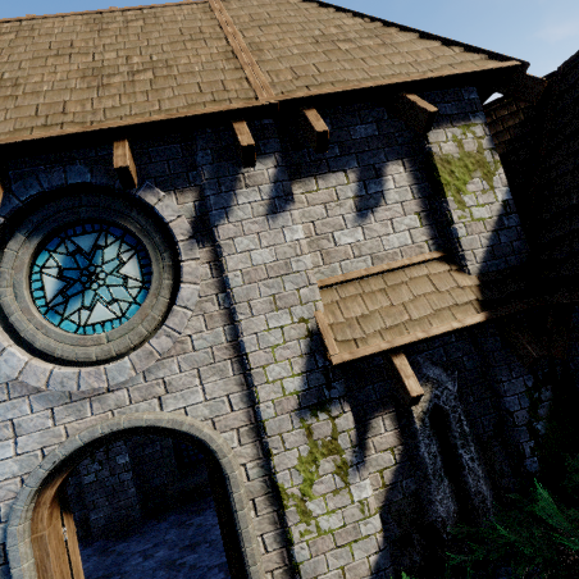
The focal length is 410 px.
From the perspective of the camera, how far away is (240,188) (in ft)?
15.7

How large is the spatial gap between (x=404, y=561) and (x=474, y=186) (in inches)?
181

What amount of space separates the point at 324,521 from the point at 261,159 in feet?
13.6

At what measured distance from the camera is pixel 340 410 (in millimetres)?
4681

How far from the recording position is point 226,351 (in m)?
4.69

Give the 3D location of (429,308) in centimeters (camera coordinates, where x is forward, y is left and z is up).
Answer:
(480, -166, -21)

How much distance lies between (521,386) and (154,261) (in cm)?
468

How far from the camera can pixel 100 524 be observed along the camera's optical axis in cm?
915

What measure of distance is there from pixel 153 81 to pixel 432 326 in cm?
451

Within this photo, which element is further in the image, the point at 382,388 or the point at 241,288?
the point at 382,388

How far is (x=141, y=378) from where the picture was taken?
178 inches

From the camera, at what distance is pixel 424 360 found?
5059mm

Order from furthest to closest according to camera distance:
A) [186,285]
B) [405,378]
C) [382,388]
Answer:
[382,388]
[186,285]
[405,378]

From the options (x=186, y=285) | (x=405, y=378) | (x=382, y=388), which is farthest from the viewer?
(x=382, y=388)

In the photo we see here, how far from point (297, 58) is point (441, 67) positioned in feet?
6.27

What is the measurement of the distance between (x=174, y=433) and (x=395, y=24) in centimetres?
643

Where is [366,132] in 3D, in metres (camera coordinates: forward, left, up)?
(5.33, -1.04, 2.10)

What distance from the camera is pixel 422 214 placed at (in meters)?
5.31

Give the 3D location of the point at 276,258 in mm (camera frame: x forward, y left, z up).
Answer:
(4766, 150, 378)

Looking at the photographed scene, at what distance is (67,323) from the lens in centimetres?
472

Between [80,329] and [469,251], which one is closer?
[80,329]

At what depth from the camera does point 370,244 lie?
204 inches

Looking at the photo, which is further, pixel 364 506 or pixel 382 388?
pixel 382 388
